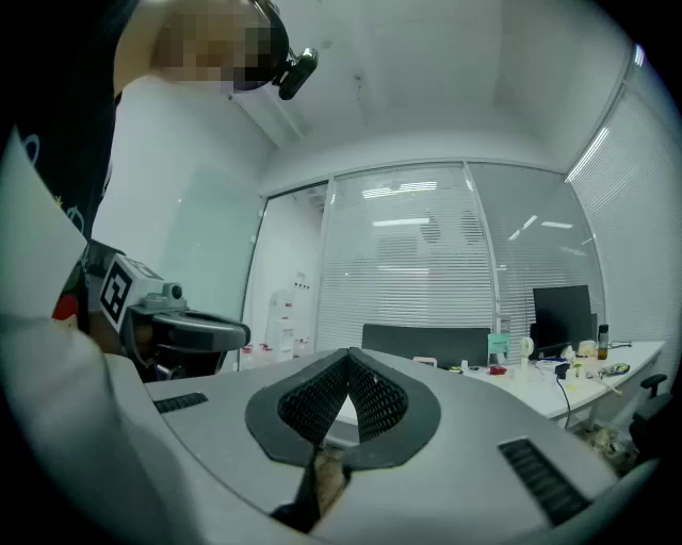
Input: Camera-to-pixel (416, 342) range?
A) 1.9 m
B) 0.4 m
C) 0.9 m
Output: C) 0.9 m
Input: What's the spatial distance between pixel (287, 271) and pixel (416, 342)?
A) 2.5 m
B) 1.4 m
C) 0.8 m
D) 0.4 m
Output: B) 1.4 m
Input: Camera-to-pixel (277, 193) range?
A) 1.8 m
B) 3.0 m
C) 1.0 m
Output: A) 1.8 m
Input: Where along the depth axis is pixel (395, 153), counting from the camera?
A) 2.7 m
B) 1.3 m
C) 0.6 m
D) 5.7 m
Output: B) 1.3 m
Input: How far does the camera sit from pixel (221, 236)?
A) 2.3 m
B) 1.4 m
Output: B) 1.4 m
Input: Nearer to camera: pixel (336, 203), or pixel (287, 271)?
A) pixel (287, 271)
B) pixel (336, 203)
Output: B) pixel (336, 203)
